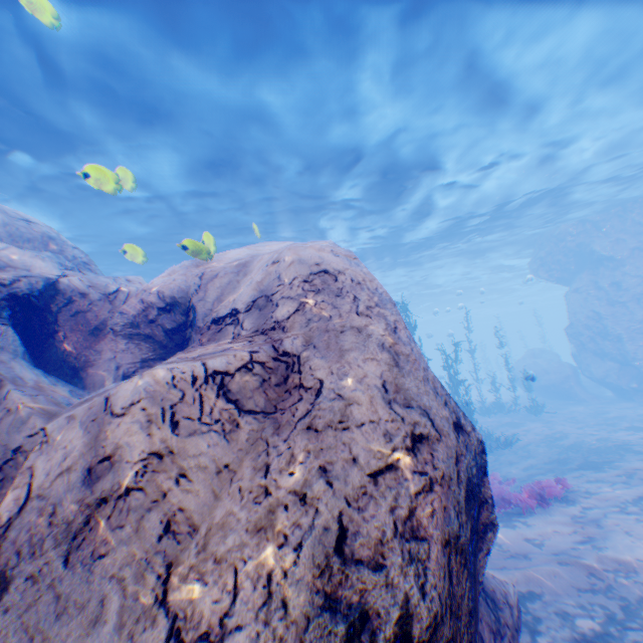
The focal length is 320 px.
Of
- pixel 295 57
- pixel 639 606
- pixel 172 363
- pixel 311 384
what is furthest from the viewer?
pixel 295 57

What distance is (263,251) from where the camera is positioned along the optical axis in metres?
6.14

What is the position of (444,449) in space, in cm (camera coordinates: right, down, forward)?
(105, 109, 275)

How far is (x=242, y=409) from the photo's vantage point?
295cm

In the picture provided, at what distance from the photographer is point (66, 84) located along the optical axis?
8.97 meters

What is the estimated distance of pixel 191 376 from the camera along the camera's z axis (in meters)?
2.94

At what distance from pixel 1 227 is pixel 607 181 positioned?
87.3 ft

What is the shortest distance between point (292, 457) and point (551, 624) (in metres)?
4.94

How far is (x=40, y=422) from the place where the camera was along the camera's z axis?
2943 millimetres

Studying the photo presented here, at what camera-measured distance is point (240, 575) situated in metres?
1.97

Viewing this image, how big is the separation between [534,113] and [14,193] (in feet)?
68.5

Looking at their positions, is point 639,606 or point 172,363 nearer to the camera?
point 172,363

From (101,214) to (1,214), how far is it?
965 centimetres

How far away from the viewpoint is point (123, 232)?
17.1 m

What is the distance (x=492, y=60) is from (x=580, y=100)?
193 inches

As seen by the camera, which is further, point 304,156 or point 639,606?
point 304,156

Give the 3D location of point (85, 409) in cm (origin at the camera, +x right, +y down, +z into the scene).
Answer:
(-210, 78, 286)

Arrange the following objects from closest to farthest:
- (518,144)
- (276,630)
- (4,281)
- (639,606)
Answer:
(276,630), (4,281), (639,606), (518,144)

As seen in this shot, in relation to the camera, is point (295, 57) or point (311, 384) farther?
point (295, 57)

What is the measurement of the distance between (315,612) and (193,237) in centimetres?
1952

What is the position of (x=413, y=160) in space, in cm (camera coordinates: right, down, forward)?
(408, -716, 1427)

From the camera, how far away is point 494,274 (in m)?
36.8

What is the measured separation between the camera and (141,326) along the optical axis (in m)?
5.31
